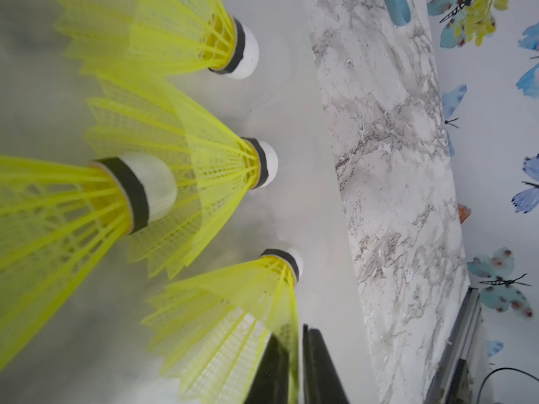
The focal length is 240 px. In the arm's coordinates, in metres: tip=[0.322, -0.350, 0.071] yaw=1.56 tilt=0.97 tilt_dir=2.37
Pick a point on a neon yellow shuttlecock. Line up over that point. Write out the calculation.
Neon yellow shuttlecock: at (169, 29)
Going straight down, the gripper lands at: (253, 322)
Offset right in the picture ≈ -0.050 m
Offset up in the picture ≈ 0.111 m
Picture right, in the arm's axes = (cos(yaw), sin(yaw)) = (cos(1.56), sin(1.56)) = (0.011, 1.000)
Picture up, in the arm's axes = (-sin(yaw), cos(yaw)) = (-1.000, 0.011)
Move = offset right × picture right + offset up × picture up = -0.050 × (0.011, 1.000) + 0.111 × (-1.000, 0.011) = (-0.112, -0.049) m
Goal = tip + move = (0.322, -0.350) + (-0.112, -0.049) = (0.210, -0.399) m
Distance to move = √((-0.112)² + (-0.049)²) = 0.122 m
Already lined up (within 0.02 m)? 0.122 ≥ 0.02, so no
